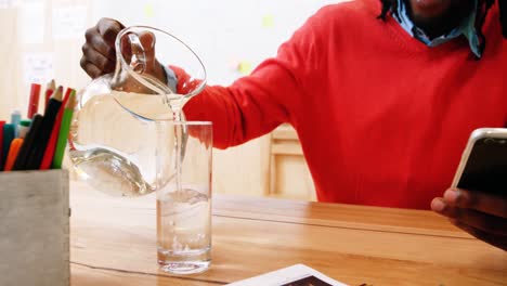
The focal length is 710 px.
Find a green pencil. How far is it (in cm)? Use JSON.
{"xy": [64, 131], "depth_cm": 60.7}
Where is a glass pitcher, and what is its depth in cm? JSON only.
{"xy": [134, 115], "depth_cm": 80.6}
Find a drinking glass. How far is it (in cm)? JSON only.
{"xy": [184, 198], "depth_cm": 74.5}
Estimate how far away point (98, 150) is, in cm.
79.6
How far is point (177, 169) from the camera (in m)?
0.745
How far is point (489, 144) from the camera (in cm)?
72.4
